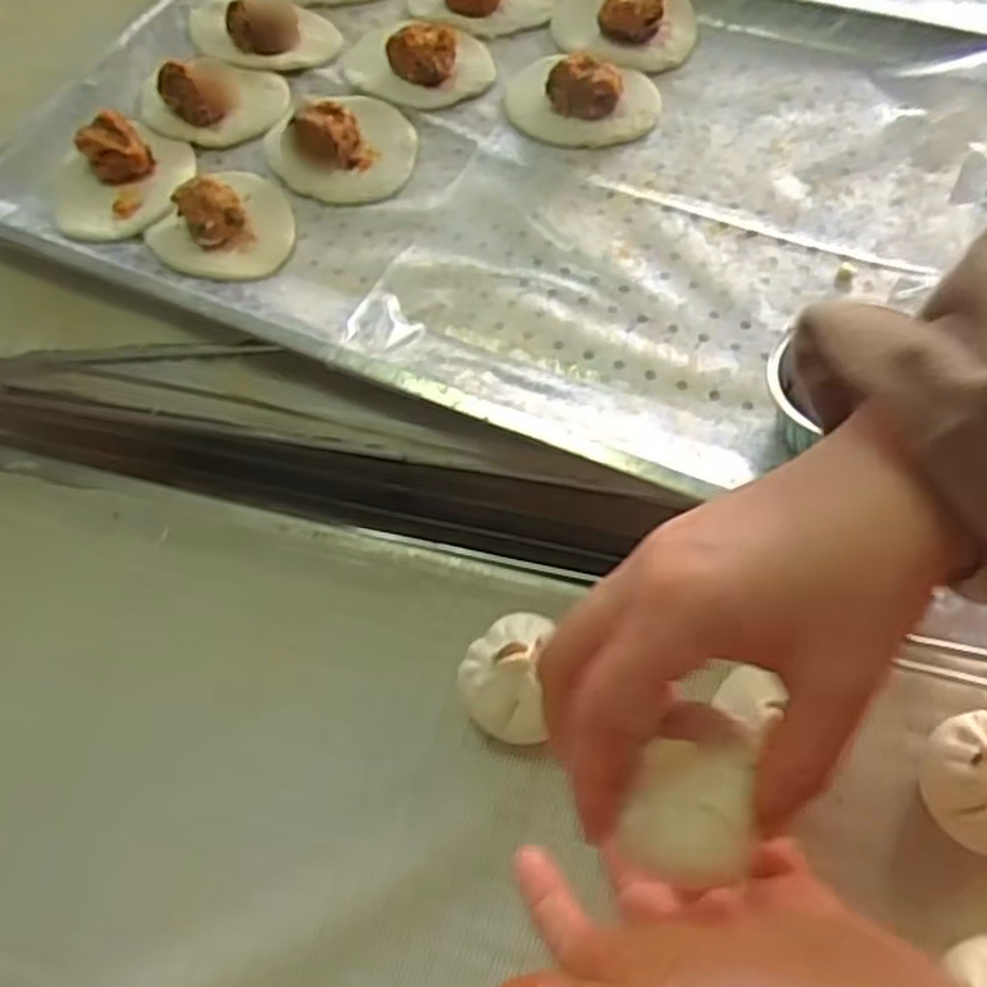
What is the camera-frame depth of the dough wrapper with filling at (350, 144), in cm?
53.7
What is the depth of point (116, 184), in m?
0.511
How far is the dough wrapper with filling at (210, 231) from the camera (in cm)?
50.7
